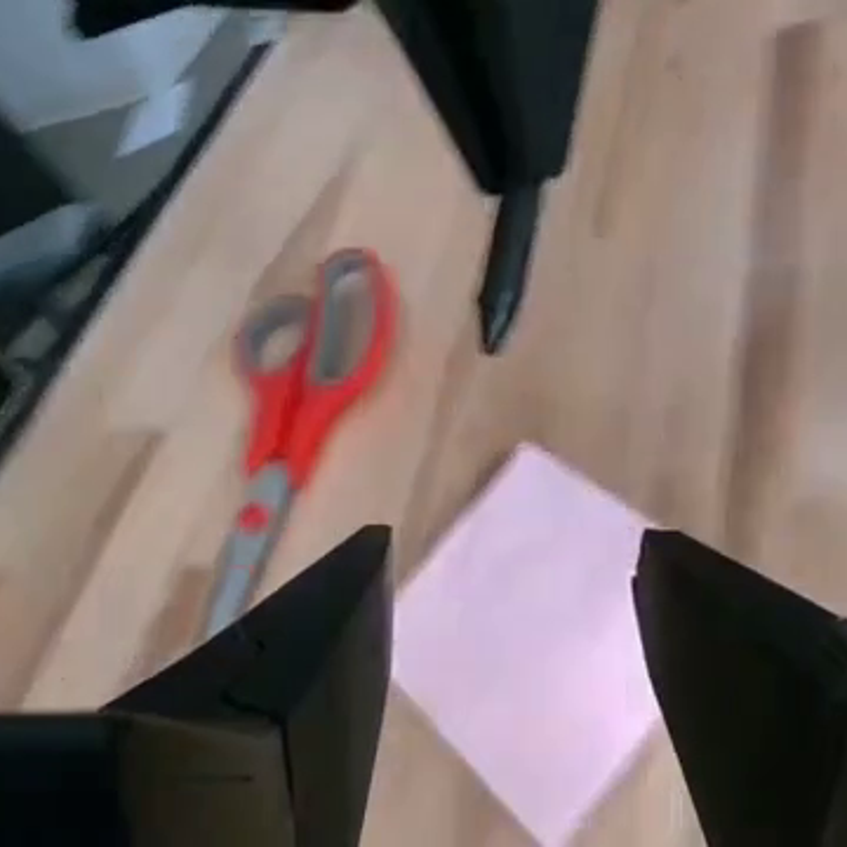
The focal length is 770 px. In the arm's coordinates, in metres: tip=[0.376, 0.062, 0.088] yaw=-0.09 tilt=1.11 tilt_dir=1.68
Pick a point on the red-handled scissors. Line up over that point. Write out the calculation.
Red-handled scissors: at (309, 375)
Spot straight below the gripper: (647, 747)
Offset right in the picture ≈ -0.100 m
Offset up in the picture ≈ 0.141 m
Picture right, in the arm's axes = (cos(yaw), sin(yaw)) = (cos(-0.09), sin(-0.09)) = (0.996, -0.090)
Picture up, in the arm's axes = (-sin(yaw), cos(yaw)) = (0.090, 0.996)
Move = offset right × picture right + offset up × picture up = -0.100 × (0.996, -0.090) + 0.141 × (0.090, 0.996) = (-0.087, 0.149) m
New position = tip + move = (0.376, 0.062) + (-0.087, 0.149) = (0.289, 0.211) m
Length of the move = √((-0.087)² + 0.149²) = 0.173 m
Lined up to begin with (within 0.02 m)? 0.173 ≥ 0.02, so no
